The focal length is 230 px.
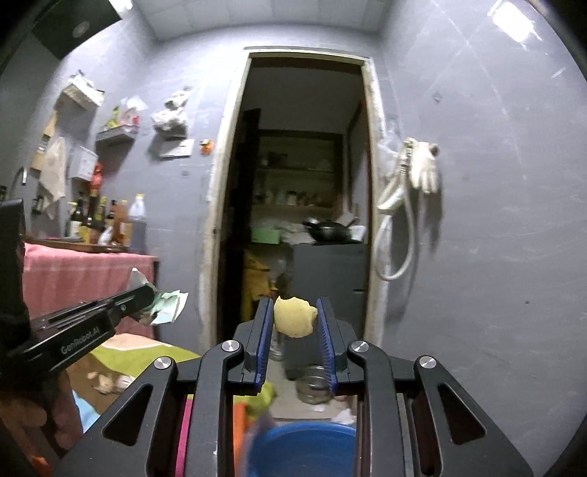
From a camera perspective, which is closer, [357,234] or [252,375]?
[252,375]

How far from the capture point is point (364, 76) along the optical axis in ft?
3.177

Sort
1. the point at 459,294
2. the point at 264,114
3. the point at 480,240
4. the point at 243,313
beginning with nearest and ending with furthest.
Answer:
the point at 480,240
the point at 459,294
the point at 243,313
the point at 264,114

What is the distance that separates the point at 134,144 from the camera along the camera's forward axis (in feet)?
2.874

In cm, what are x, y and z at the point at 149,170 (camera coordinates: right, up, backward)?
(-66.8, 34.9, -87.0)

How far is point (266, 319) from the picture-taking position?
99 millimetres

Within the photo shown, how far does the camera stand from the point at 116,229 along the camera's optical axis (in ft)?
2.329

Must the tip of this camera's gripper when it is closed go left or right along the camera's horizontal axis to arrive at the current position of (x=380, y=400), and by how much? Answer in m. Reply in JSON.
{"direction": "right", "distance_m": 0.025}

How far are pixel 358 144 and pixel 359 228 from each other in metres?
0.786

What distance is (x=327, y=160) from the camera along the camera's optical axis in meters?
2.177

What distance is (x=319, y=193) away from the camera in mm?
2176

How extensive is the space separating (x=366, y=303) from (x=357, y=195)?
1.095m

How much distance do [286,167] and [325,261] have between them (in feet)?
4.282

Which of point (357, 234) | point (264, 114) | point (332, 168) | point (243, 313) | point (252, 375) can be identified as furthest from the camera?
point (332, 168)

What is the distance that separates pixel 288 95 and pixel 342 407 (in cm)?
215.1

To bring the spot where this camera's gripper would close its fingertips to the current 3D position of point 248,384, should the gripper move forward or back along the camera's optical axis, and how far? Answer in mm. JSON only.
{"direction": "back", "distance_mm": 65}

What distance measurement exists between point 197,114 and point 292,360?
141.5 cm

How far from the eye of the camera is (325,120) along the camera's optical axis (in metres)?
1.947

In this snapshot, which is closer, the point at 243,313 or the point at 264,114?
the point at 243,313

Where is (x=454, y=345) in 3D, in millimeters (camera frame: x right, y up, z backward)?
(475, -296, -482)

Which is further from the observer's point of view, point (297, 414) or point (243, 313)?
point (243, 313)

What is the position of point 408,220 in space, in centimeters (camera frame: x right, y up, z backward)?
(47.5, 9.6, -82.0)

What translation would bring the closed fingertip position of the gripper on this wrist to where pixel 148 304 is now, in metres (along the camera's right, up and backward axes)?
(-0.118, -0.012, -0.024)

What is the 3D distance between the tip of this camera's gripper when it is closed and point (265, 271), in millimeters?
1729

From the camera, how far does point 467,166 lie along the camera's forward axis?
0.473 metres

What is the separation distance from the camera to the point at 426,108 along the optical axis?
0.645 metres

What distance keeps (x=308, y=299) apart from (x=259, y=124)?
1.771 m
